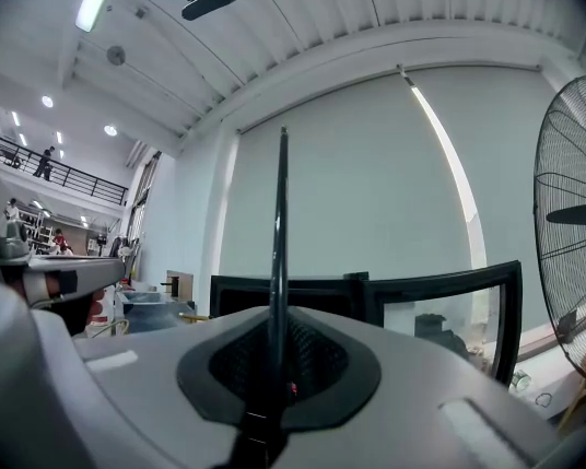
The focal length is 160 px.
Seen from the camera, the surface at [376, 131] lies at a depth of 36.5 in.
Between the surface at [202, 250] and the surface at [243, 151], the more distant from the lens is the surface at [243, 151].
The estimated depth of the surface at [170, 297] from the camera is 43.6 in.
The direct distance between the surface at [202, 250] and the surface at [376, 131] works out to 61.0 in.
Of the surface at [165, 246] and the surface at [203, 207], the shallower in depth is the surface at [203, 207].
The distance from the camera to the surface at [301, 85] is 46.3 in.
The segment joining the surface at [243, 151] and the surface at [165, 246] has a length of 54.2 in.
